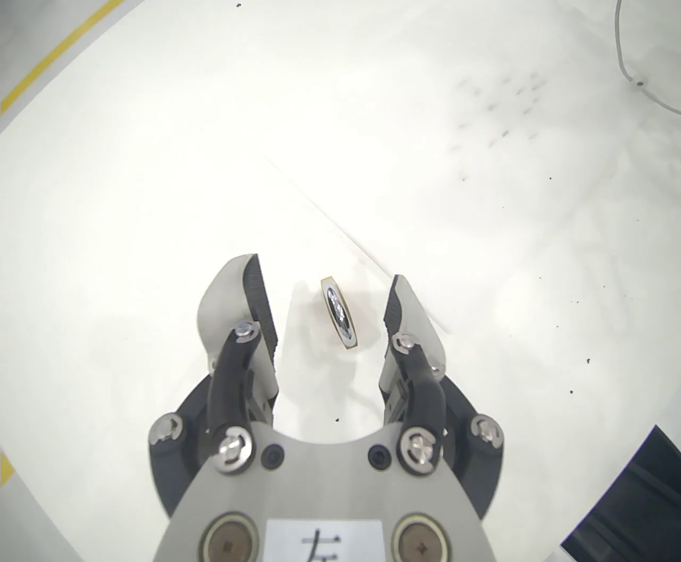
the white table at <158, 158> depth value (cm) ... 20.0
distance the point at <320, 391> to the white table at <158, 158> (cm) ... 22.3
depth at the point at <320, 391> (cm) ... 18.1
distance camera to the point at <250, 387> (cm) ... 7.6
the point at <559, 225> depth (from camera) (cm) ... 18.6
